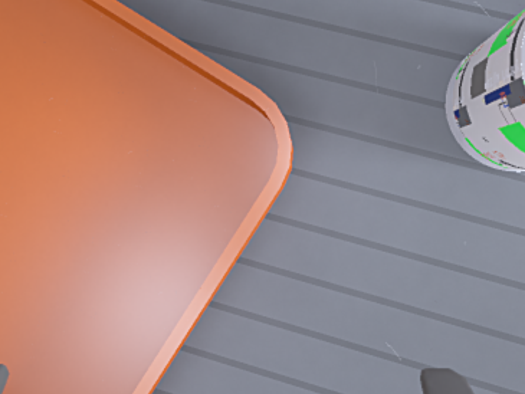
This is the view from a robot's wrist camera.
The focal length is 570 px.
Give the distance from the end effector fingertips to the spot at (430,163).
22.9 cm.

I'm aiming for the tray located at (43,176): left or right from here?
Left.

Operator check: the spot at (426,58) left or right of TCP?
Right.

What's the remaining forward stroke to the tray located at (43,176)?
19.2 cm.

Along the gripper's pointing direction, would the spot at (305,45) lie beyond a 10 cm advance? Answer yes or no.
Yes.

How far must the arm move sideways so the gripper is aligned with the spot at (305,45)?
Right: 3.2 cm.

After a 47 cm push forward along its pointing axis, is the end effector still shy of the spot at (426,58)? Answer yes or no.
No.

